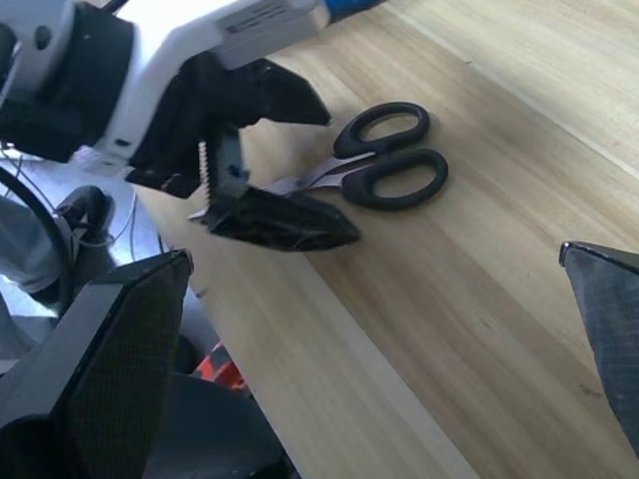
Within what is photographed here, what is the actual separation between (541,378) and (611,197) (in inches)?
3.54

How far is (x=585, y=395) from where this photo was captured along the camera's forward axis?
0.665 feet

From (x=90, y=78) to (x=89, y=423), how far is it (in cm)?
13.9

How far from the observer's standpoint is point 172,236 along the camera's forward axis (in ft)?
0.948

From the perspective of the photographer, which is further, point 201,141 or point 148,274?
point 201,141

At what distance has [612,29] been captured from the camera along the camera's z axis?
283mm

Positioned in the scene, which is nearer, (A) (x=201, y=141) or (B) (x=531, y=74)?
(A) (x=201, y=141)

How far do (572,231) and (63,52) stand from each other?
0.211 meters

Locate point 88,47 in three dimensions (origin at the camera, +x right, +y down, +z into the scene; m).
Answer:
(-0.075, -0.062, 0.172)

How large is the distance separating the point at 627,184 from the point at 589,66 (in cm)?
7.6

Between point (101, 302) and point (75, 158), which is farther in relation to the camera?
point (75, 158)

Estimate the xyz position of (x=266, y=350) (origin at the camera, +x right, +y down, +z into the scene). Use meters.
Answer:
(-0.024, 0.050, 0.245)

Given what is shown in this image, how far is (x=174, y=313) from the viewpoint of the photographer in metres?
0.097

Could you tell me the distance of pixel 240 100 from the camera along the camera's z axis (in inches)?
8.03

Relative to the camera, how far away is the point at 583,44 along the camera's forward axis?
11.15 inches

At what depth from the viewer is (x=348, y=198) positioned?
0.270 m

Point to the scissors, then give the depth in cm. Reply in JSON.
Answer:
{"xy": [377, 160], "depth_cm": 27.8}

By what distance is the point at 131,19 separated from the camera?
0.180m
